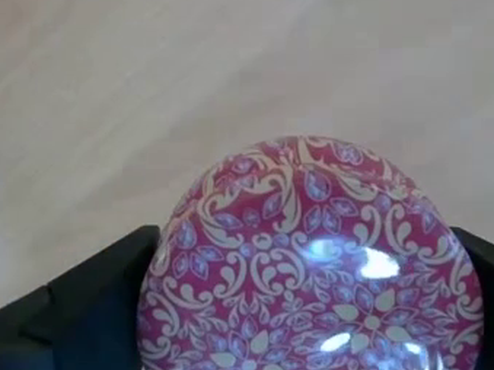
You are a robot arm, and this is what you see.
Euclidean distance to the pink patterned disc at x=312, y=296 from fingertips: 3 cm
